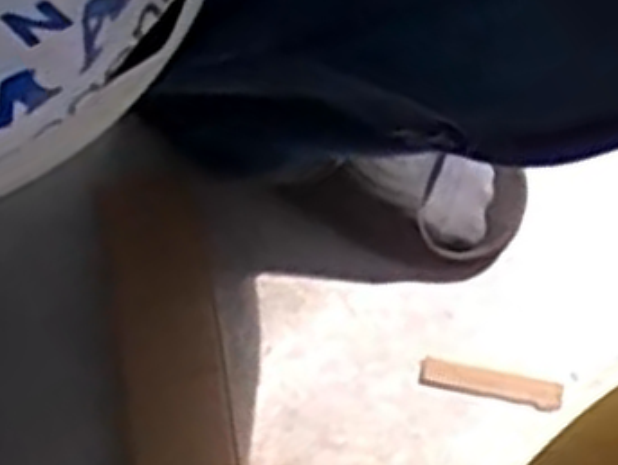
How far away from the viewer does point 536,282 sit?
82.0 centimetres

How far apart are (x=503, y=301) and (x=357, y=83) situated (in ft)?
1.099

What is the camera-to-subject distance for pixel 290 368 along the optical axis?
2.577 feet

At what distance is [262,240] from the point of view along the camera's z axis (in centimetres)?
82.1

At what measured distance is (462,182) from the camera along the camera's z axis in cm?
79.5

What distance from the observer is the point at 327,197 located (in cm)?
82.6

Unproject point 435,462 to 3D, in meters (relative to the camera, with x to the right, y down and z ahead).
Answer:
(0.074, 0.136, 0.760)

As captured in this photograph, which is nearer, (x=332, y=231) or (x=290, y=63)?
(x=290, y=63)

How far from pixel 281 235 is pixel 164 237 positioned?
0.073 metres

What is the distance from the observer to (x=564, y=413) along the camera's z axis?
765 millimetres

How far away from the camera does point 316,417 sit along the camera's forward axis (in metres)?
0.773

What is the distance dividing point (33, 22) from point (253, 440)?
0.474 m

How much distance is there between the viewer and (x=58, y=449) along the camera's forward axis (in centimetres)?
78.8

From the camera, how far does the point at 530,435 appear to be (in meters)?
0.763

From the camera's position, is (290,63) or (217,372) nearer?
(290,63)

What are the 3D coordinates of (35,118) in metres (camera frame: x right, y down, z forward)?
(-0.080, -0.033, 0.393)

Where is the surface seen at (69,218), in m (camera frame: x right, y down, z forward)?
(-0.151, -0.008, 0.839)

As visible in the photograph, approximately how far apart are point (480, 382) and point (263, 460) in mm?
137

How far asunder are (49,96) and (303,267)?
17.33 inches

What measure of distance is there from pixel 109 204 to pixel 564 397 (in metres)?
0.311

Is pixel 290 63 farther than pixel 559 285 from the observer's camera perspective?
No
